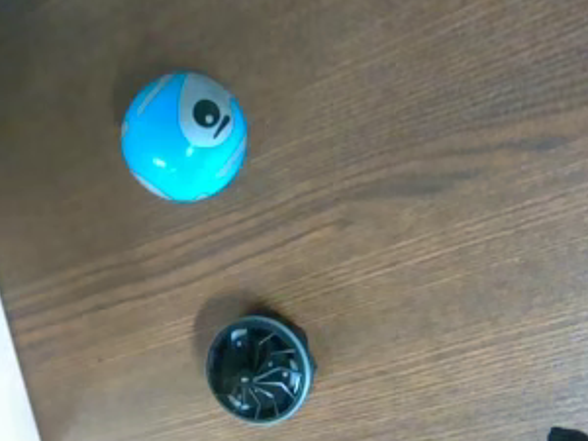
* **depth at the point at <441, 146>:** 12.0 in.
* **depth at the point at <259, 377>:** 11.9 in.
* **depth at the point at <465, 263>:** 12.0 in.
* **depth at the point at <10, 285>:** 14.5 in.
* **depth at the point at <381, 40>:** 12.3 in.
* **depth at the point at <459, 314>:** 12.0 in.
